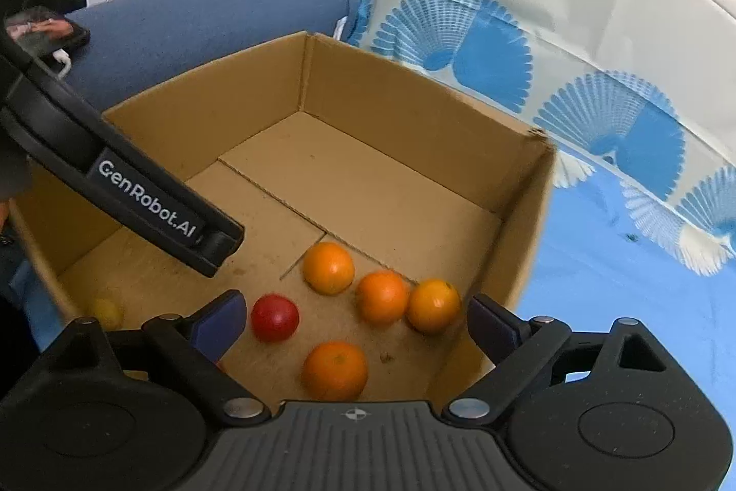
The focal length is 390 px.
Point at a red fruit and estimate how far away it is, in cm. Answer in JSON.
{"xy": [275, 317], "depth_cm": 23.0}
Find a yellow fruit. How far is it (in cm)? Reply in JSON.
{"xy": [106, 311], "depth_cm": 20.2}
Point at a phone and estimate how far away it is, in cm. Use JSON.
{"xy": [48, 30], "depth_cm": 23.4}
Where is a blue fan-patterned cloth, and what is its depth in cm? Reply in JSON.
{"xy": [618, 284], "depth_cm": 36.0}
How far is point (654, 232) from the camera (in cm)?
42.8
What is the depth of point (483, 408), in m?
0.057
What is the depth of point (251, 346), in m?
0.235
